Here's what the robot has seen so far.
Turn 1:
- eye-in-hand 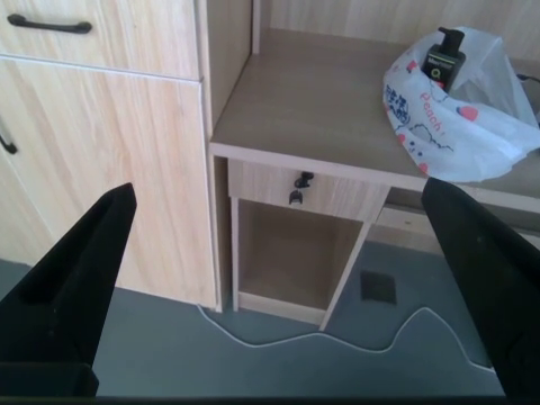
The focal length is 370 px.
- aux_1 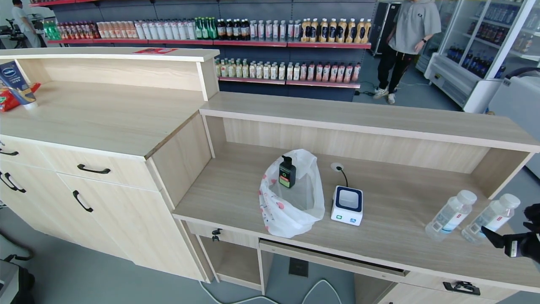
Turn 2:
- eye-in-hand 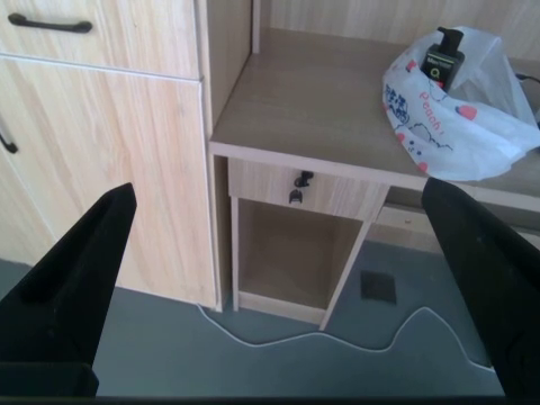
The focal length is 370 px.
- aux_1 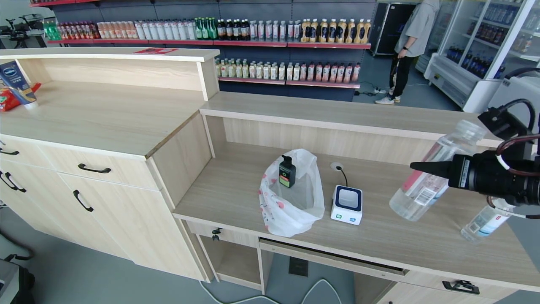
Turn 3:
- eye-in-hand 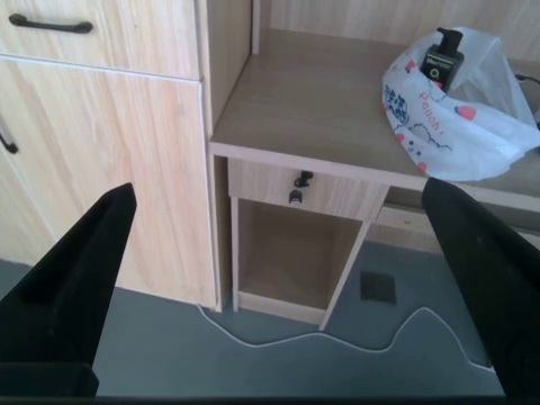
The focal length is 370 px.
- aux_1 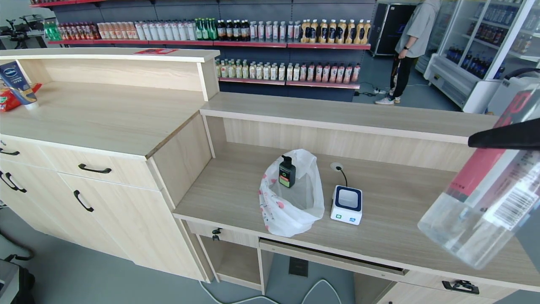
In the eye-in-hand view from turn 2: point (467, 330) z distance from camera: 112 cm
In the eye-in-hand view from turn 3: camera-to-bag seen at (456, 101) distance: 55 cm
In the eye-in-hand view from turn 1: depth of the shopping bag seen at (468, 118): 54 cm
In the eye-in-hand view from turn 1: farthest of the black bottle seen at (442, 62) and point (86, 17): the black bottle seen at (442, 62)
